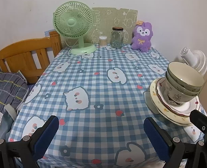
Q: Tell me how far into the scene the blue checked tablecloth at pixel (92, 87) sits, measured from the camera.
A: 37.2 cm
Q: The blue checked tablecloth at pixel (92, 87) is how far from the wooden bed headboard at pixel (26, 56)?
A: 77.3 cm
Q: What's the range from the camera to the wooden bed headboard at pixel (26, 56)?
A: 71.8 cm
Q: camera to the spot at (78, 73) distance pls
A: 44.3 cm
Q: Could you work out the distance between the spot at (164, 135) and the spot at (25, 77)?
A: 115.3 cm
